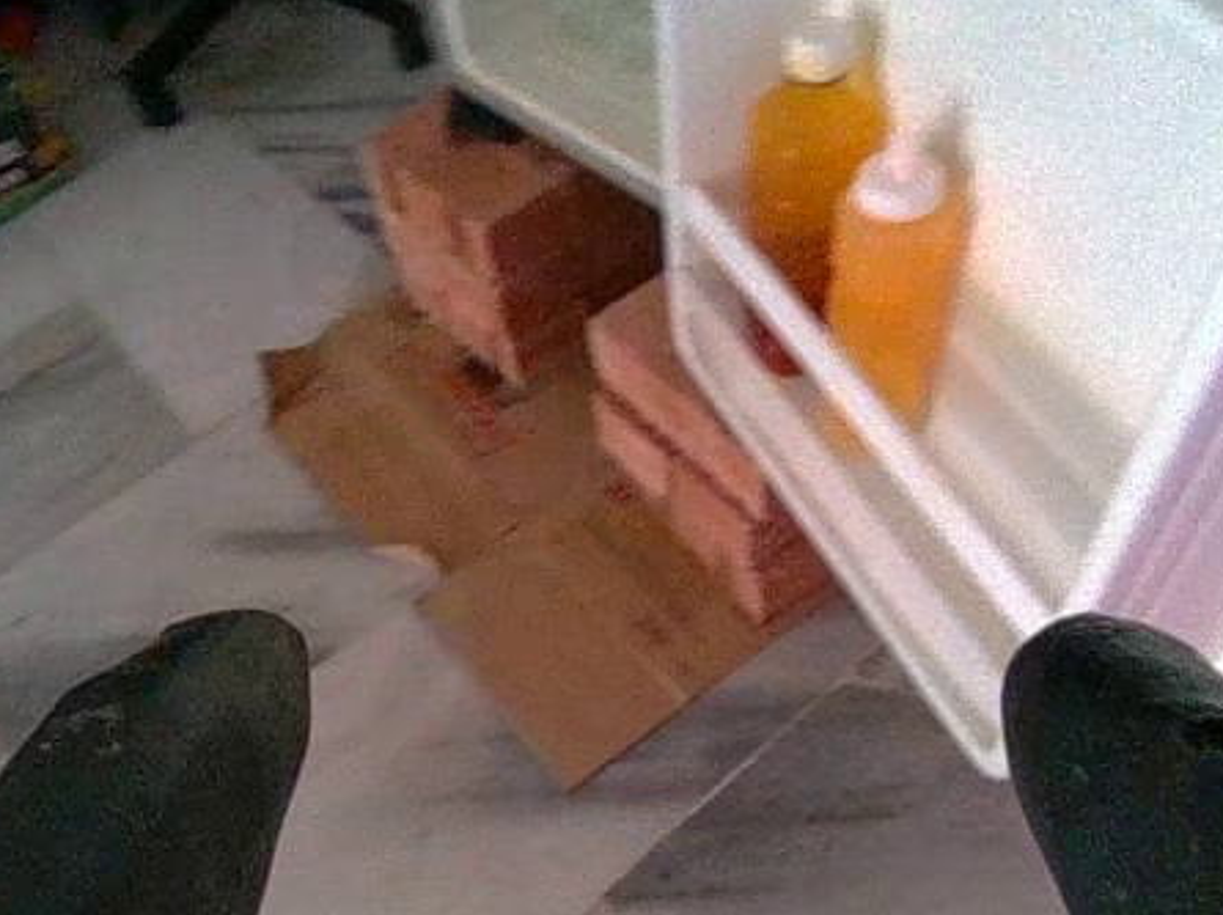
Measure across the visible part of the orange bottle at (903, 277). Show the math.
Actual size ≈ 5.9 cm
Edge pixels: (832, 262), (956, 289)
Size in the image = sqrt((956 - 832)^2 + (289 - 262)^2) = 127 px
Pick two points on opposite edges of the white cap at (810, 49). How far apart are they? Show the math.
Actual size ≈ 3.3 cm
Edge pixels: (784, 49), (856, 49)
Size in the image = 856 - 784 = 72 px
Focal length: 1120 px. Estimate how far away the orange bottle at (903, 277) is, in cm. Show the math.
Distance = focal length * actual size / size in the image = 1120 * 5.9 / 127 = 52.0 cm
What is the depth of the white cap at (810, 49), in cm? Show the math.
Distance = focal length * actual size / size in the image = 1120 * 3.3 / 72 = 51.3 cm
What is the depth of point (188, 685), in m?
0.080
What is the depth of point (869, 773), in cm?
84.9
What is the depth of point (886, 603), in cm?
57.0
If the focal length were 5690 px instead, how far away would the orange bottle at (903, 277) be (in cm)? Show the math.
Distance = focal length * actual size / size in the image = 5690 * 5.9 / 127 = 264.3 cm
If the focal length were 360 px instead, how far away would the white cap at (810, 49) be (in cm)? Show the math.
Distance = focal length * actual size / size in the image = 360 * 3.3 / 72 = 16.5 cm
